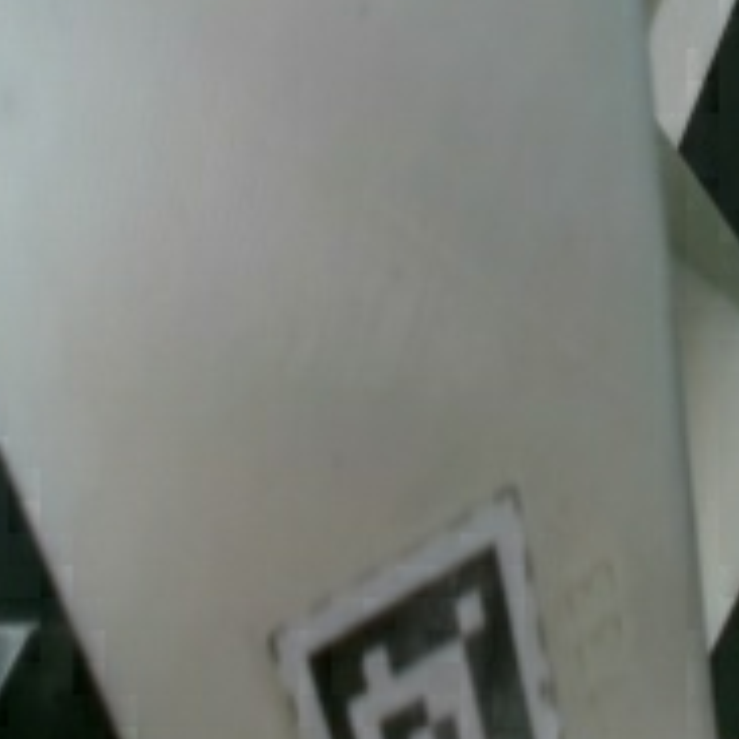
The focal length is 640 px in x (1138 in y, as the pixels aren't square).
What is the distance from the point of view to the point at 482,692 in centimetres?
6.7

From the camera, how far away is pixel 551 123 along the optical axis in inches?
2.07

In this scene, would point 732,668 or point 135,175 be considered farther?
point 732,668

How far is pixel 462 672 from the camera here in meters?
0.066

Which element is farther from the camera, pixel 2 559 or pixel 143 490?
pixel 2 559

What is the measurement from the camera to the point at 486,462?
6.0 cm

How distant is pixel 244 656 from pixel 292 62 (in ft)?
0.121

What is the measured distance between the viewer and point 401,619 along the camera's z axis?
0.065 meters

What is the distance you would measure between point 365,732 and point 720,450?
0.216ft

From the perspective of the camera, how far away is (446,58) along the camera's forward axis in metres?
0.047

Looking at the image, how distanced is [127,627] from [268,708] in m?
0.015

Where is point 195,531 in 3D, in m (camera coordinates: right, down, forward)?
(-0.016, 0.009, 0.061)

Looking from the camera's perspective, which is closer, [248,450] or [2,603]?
[248,450]

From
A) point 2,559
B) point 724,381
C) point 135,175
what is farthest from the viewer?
point 2,559

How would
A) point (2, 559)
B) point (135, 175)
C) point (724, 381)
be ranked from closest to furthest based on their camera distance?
1. point (135, 175)
2. point (724, 381)
3. point (2, 559)

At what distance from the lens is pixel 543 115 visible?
0.052 m

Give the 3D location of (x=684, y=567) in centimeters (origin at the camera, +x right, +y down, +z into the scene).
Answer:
(3.2, 1.1, 6.4)

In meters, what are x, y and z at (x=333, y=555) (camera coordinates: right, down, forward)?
(-0.004, 0.010, 0.062)

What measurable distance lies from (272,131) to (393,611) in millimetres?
32

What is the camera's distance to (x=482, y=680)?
0.219 feet

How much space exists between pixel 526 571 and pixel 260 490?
26 mm

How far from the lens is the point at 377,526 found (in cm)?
6.2
